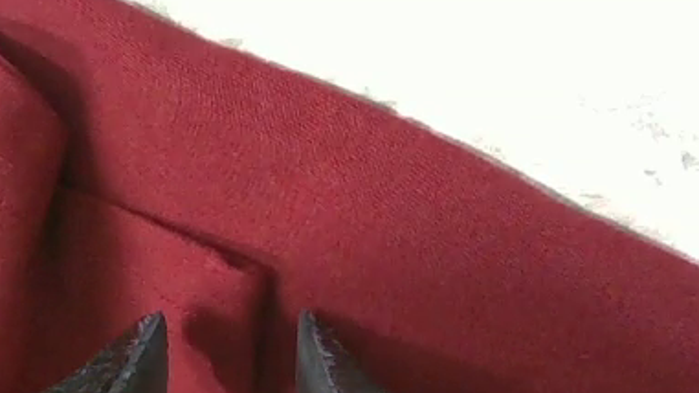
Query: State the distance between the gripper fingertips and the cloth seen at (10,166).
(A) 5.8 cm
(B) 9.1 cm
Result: A
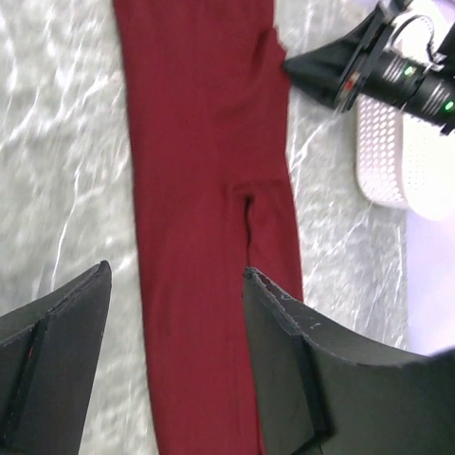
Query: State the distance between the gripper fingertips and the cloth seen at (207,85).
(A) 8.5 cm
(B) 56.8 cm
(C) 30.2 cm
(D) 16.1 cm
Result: C
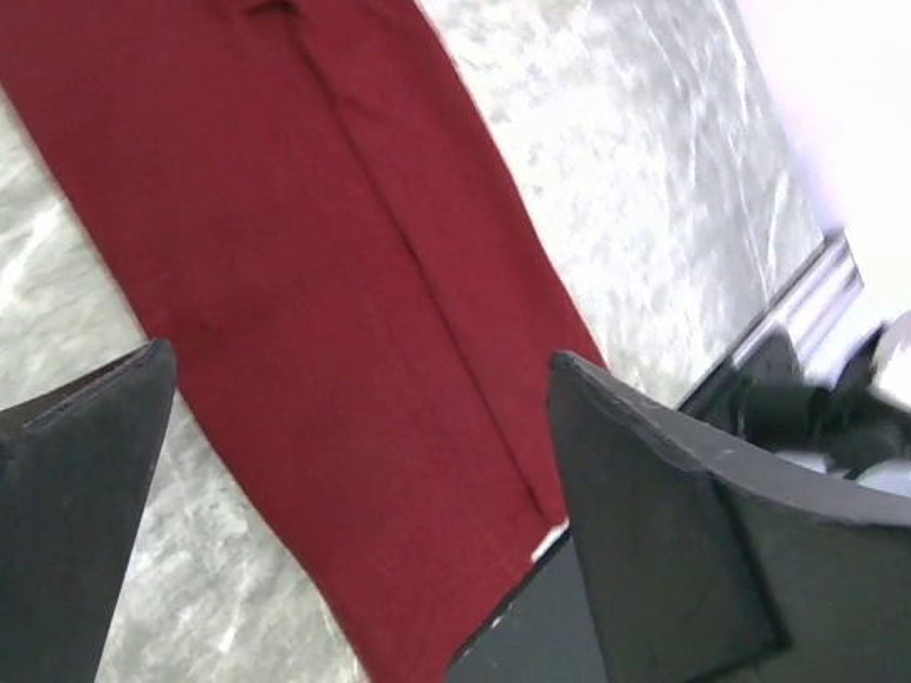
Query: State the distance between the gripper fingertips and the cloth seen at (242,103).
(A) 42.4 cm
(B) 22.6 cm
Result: B
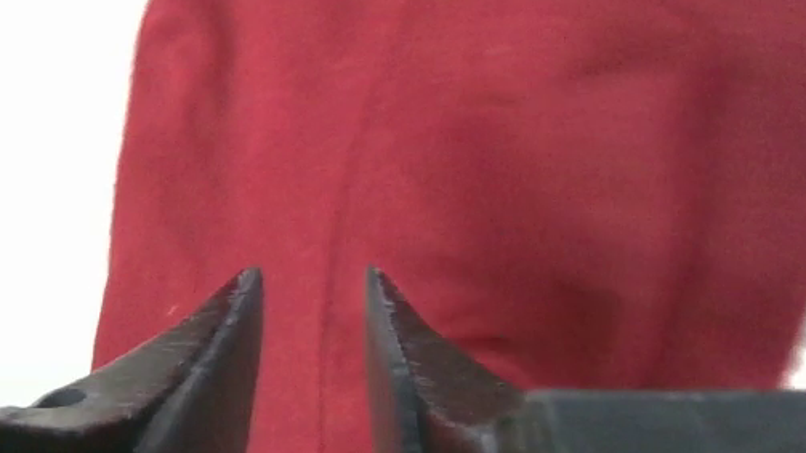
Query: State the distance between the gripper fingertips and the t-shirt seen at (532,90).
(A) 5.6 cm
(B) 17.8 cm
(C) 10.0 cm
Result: C
